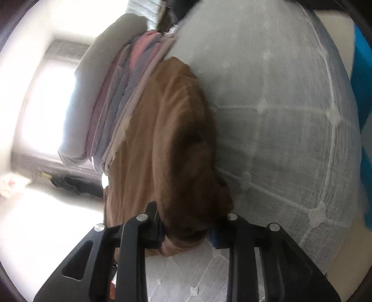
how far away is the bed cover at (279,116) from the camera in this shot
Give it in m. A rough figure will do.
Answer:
0.11
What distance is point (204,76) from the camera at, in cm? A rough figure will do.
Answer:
23
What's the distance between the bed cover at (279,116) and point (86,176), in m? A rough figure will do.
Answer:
3.04
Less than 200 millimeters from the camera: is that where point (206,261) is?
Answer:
yes
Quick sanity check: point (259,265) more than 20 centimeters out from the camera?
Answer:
no
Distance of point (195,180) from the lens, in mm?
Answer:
97
